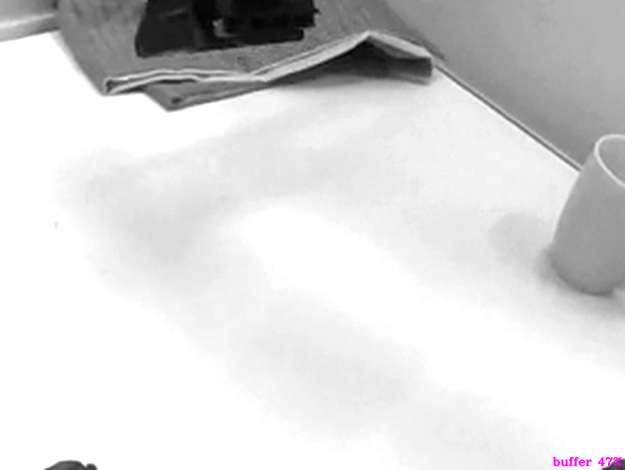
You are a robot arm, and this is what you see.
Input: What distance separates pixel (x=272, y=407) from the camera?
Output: around 524 mm
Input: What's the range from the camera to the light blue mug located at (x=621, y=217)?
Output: around 639 mm
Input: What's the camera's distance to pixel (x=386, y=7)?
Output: around 896 mm
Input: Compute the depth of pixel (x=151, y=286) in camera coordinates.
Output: around 573 mm
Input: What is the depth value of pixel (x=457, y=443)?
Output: around 538 mm
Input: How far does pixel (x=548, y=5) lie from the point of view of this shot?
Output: around 869 mm
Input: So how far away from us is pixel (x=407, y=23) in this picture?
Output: around 978 mm
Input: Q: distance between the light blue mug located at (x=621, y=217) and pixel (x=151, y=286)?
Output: around 334 mm
